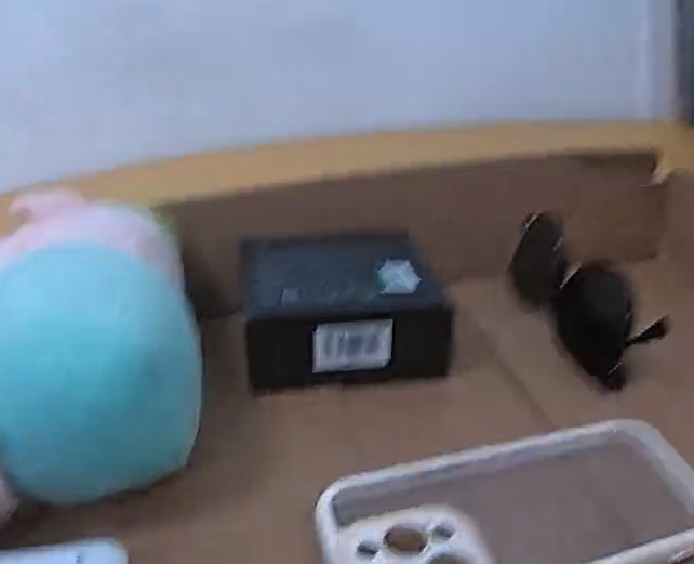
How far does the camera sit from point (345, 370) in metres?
0.314

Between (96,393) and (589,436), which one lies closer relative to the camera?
(96,393)

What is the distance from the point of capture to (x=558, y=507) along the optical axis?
0.238 m

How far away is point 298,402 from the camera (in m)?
0.311

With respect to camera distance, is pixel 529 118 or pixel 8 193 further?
pixel 529 118

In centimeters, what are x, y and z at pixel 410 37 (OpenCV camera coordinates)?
(9.2, -33.6, 86.9)

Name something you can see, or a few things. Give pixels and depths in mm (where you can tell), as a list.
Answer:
- clear phone case [520, 536]
- black carton [347, 309]: 303 mm

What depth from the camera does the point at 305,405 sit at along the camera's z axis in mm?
309

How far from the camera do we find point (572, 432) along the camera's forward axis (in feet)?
0.886

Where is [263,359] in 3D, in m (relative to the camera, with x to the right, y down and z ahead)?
(-0.039, 0.036, 0.305)

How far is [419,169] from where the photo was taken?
0.398m

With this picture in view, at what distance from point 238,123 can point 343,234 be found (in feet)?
1.725

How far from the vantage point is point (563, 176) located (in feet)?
1.376

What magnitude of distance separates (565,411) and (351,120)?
26.45 inches

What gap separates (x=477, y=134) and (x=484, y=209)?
0.489 m

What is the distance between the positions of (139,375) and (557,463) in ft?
0.560

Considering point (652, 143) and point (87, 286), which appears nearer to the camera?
point (87, 286)

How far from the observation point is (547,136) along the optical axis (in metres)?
0.853
